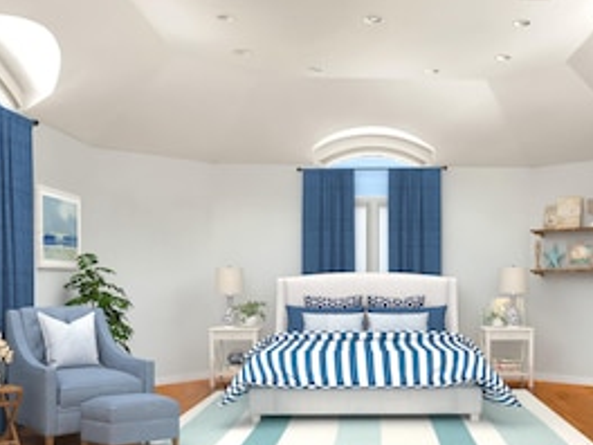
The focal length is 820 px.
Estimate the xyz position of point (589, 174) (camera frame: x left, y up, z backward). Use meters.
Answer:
(-3.11, 0.51, -8.47)

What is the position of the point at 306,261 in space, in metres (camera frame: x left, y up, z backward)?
(-0.13, -0.45, -9.18)

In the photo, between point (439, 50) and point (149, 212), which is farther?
point (149, 212)

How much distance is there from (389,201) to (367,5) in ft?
12.5

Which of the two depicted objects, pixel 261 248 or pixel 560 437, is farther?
pixel 261 248

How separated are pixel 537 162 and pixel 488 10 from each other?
3625 mm

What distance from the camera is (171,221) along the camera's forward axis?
902cm

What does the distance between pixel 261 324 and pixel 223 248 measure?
1.03 m

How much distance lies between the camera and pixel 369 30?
20.0 ft

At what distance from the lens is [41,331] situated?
609 centimetres

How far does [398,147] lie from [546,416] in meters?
4.13

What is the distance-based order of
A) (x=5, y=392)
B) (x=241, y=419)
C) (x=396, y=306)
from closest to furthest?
1. (x=5, y=392)
2. (x=241, y=419)
3. (x=396, y=306)

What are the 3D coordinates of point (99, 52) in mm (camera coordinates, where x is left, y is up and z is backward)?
(1423, 1226, -6412)

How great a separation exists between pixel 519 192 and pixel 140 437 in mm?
5490

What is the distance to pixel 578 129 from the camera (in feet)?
26.0

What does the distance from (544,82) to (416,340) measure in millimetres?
2620

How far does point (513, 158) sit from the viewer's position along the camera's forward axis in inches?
351

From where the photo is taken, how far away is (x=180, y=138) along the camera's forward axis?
867 cm

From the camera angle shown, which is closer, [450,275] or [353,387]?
[353,387]

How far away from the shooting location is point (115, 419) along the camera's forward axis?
5.17m

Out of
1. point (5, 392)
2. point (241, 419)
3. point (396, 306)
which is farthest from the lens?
point (396, 306)

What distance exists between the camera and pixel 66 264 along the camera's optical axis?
7.51 meters

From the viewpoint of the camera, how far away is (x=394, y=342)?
257 inches
